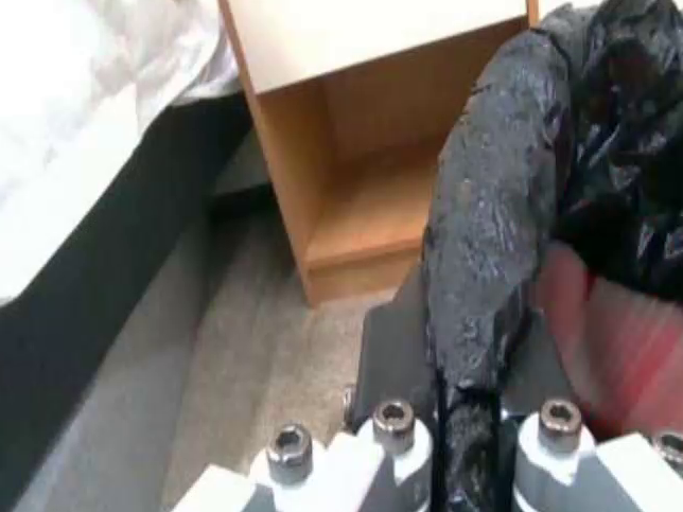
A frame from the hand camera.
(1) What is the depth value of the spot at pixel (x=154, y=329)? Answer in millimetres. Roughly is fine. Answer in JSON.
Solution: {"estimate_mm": 727}
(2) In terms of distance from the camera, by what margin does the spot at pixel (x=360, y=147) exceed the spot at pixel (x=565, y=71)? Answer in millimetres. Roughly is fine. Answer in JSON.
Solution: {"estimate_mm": 907}
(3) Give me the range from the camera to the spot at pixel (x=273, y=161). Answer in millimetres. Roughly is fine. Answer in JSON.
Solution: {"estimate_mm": 762}
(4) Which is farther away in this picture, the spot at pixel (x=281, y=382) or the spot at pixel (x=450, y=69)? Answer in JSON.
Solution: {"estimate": "spot at pixel (x=450, y=69)"}
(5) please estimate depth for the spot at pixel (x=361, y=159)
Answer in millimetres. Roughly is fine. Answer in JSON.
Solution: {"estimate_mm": 1032}
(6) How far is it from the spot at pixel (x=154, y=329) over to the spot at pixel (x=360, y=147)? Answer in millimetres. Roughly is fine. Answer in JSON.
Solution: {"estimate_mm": 500}
